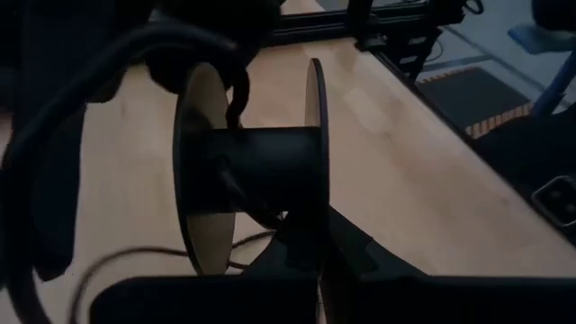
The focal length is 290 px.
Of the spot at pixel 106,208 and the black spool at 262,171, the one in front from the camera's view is the black spool at 262,171.
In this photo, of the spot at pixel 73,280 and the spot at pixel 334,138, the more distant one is the spot at pixel 334,138.
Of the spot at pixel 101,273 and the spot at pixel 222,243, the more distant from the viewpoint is the spot at pixel 101,273.
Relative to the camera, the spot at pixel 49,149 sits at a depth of 6 centimetres.
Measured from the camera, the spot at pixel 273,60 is 49 centimetres away.
